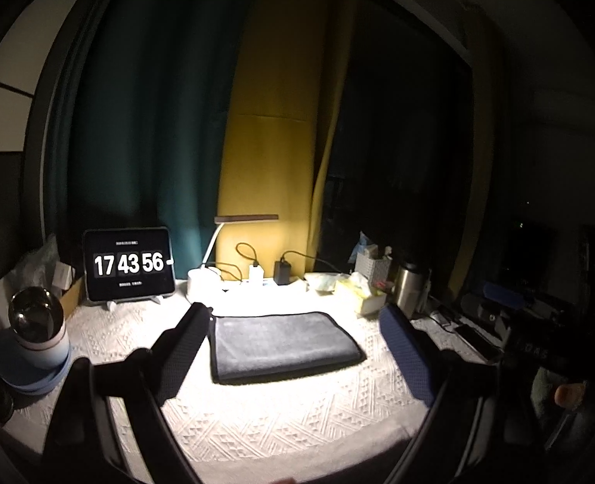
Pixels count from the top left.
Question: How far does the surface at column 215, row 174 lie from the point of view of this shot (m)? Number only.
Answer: 0.60

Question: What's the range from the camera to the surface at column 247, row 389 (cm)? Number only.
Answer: 34

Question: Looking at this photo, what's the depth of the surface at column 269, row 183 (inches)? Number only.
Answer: 25

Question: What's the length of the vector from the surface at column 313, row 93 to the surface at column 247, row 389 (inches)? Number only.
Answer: 28

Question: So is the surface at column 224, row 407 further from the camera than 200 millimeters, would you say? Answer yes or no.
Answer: yes

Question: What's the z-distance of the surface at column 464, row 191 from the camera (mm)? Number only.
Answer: 1054

